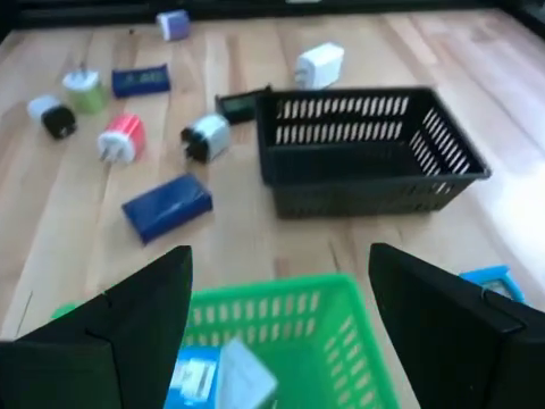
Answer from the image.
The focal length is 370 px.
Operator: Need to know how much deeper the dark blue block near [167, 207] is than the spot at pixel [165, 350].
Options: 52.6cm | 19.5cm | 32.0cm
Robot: 19.5cm
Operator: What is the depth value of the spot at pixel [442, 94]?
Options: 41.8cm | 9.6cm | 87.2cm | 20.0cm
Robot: 41.8cm
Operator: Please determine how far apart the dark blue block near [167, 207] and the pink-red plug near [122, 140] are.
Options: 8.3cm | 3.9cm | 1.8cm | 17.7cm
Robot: 8.3cm
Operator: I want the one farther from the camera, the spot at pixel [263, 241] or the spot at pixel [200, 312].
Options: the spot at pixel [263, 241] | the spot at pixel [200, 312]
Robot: the spot at pixel [263, 241]
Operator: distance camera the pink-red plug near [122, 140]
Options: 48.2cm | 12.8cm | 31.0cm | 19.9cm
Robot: 31.0cm
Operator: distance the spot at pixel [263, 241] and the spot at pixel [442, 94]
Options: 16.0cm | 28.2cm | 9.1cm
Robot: 28.2cm
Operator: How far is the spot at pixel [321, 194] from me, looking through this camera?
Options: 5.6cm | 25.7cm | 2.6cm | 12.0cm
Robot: 25.7cm
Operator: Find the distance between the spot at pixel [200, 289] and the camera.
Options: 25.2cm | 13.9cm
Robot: 25.2cm
